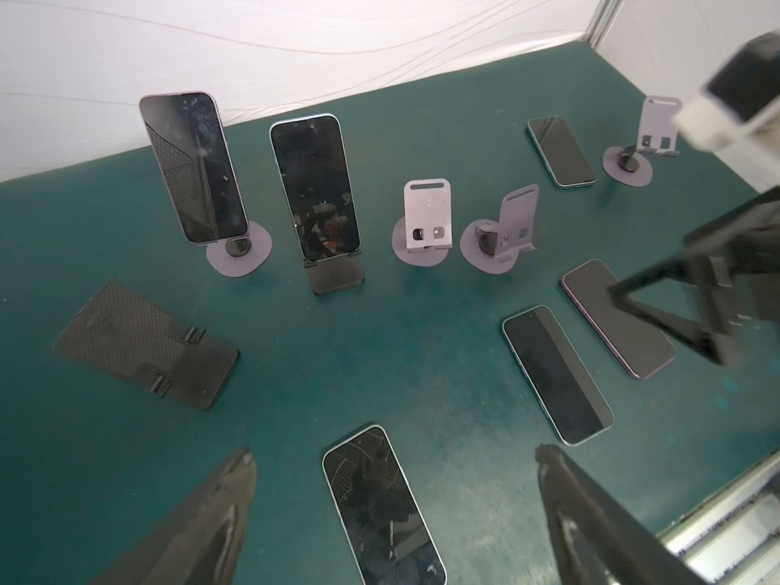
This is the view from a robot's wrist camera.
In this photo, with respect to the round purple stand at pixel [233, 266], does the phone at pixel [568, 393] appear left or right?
Right.
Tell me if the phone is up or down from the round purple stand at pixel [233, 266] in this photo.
Down.
